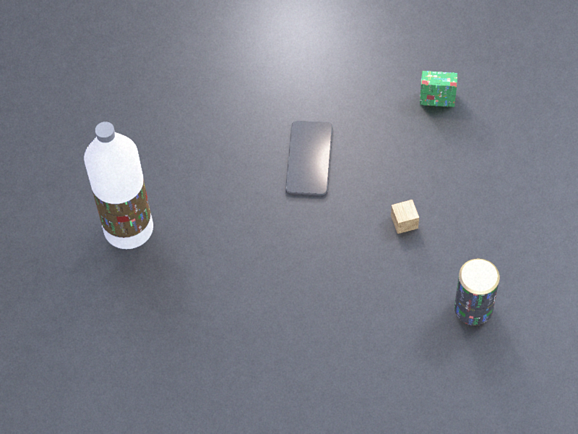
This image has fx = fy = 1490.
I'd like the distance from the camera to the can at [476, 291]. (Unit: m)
approximately 2.4m

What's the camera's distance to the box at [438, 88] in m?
approximately 2.7m

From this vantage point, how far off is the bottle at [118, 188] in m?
approximately 2.4m

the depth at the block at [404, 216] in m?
approximately 2.6m

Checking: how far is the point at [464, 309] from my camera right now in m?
approximately 2.5m

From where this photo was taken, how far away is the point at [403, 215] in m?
approximately 2.6m

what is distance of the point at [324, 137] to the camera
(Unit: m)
approximately 2.7m

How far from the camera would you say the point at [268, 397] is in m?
approximately 2.5m

